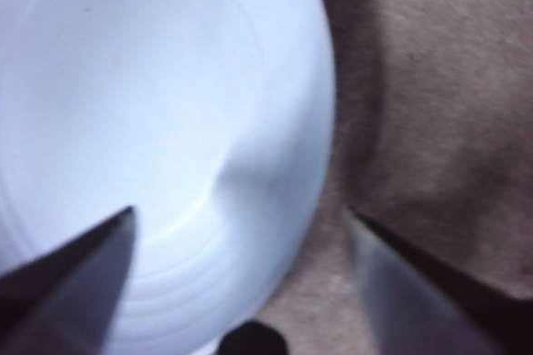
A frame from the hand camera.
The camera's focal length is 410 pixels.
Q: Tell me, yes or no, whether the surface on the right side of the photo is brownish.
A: Yes, it's brownish.
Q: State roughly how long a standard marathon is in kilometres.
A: About 42 kilometres
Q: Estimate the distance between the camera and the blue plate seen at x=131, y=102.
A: 17.2 cm.
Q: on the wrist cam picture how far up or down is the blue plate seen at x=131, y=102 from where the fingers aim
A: 2.4 cm up.
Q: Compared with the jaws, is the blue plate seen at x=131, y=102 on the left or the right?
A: Left.
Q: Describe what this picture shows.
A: A blurry close-up shows a pale, round, dish-like object on a brownish surface, with two dark, pointed gripper fingers reaching in from the lower corners.
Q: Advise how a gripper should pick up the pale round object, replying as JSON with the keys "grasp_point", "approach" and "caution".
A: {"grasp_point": "the rim on the right side", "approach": "place one finger on each side of the rim and close slowly", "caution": "grip gently and keep it level while lifting"}
